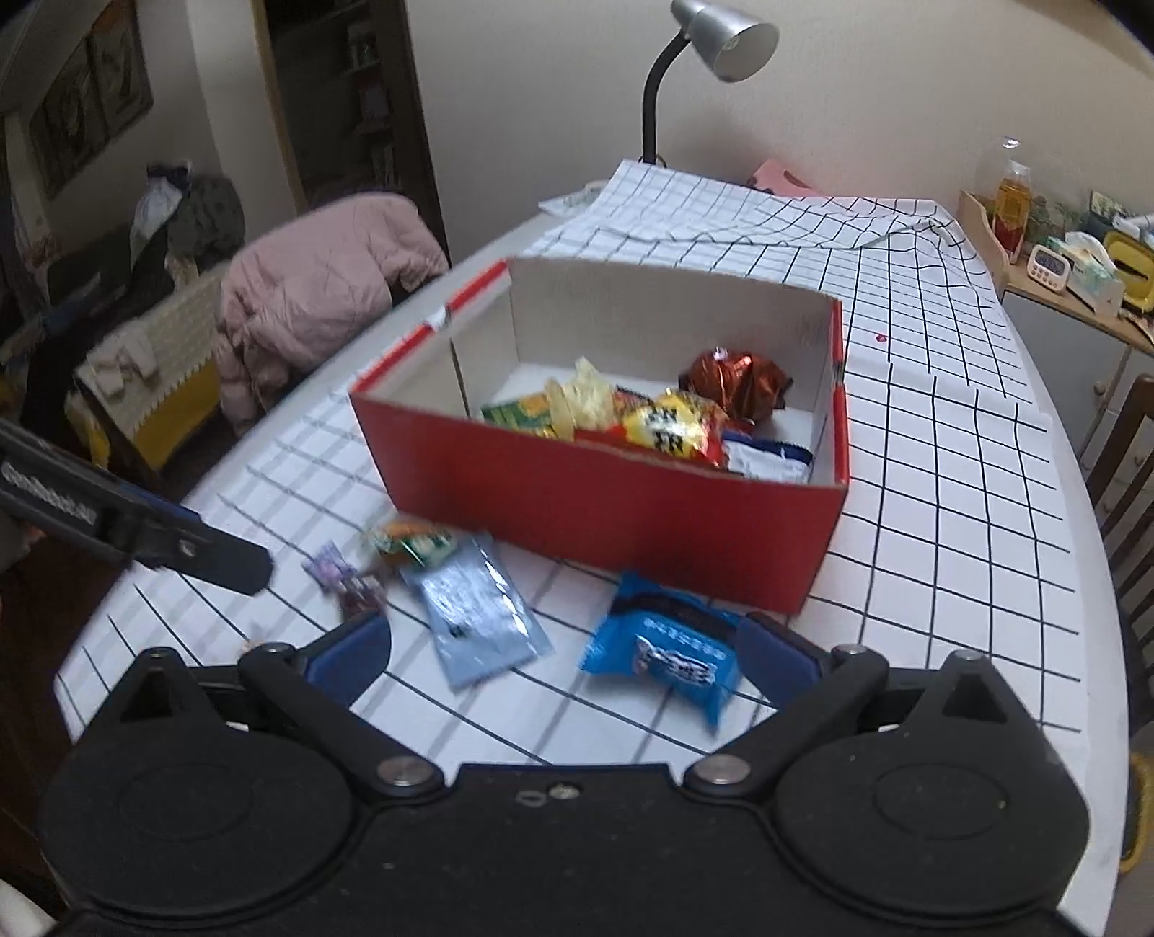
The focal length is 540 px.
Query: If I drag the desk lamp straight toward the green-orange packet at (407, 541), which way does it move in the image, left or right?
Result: left
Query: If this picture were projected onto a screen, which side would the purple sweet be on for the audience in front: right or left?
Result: left
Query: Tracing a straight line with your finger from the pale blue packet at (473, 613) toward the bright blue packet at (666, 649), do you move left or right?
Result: right
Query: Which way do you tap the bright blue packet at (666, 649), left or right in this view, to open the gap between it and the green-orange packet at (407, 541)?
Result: right
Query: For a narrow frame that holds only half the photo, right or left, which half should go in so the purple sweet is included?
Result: left
